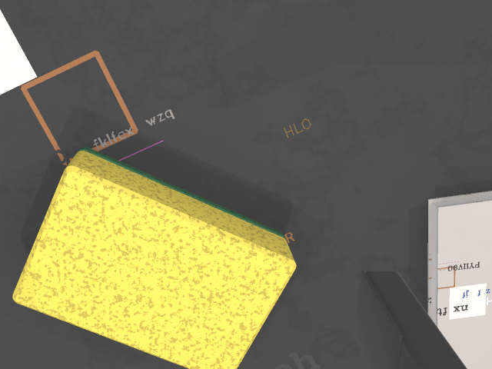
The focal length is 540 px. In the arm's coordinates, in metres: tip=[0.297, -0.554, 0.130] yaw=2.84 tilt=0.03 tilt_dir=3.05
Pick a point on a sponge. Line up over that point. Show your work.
Sponge: at (153, 265)
Spot straight below the gripper: (173, 158)
Gap right in the picture ≈ -0.008 m
Gap up in the picture ≈ -0.041 m
Picture right, in the arm's axes = (cos(yaw), sin(yaw)) = (cos(2.84), sin(2.84)) = (-0.955, 0.297)
Picture up, in the arm's axes = (-sin(yaw), cos(yaw)) = (-0.297, -0.955)
Move = gap right × picture right + gap up × picture up = -0.008 × (-0.955, 0.297) + (-0.041) × (-0.297, -0.955) = (0.020, 0.037) m
Goal = tip + move = (0.297, -0.554) + (0.020, 0.037) = (0.317, -0.517) m
Distance to move = √(0.020² + 0.037²) = 0.042 m
Lined up to begin with (within 0.02 m)? 0.042 ≥ 0.02, so no
